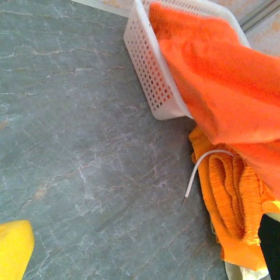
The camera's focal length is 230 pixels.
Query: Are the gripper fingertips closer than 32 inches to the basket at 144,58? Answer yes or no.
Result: Yes
